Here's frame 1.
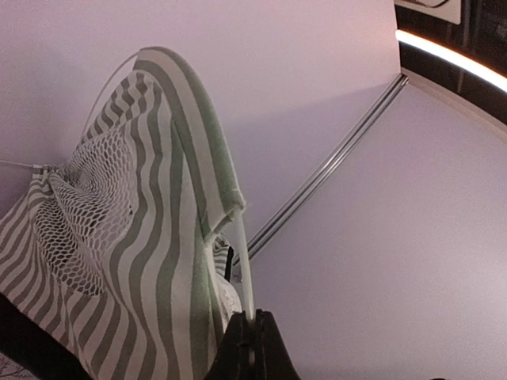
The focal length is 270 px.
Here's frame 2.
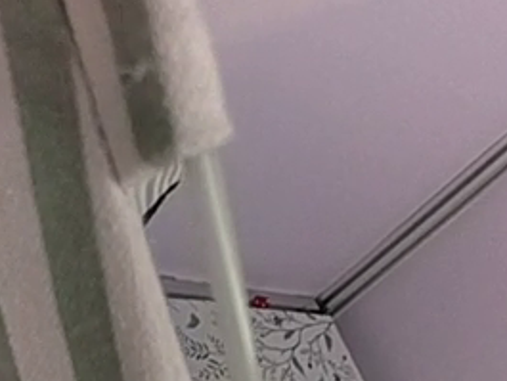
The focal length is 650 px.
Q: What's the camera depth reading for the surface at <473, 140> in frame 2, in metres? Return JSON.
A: {"estimate_m": 0.801}
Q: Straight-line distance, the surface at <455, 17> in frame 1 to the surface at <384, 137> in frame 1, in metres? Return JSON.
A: {"estimate_m": 1.488}
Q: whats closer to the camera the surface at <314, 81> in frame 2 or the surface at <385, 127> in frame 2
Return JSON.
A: {"estimate": "surface at <314, 81> in frame 2"}
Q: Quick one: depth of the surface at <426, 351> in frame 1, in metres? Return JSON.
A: {"estimate_m": 0.471}
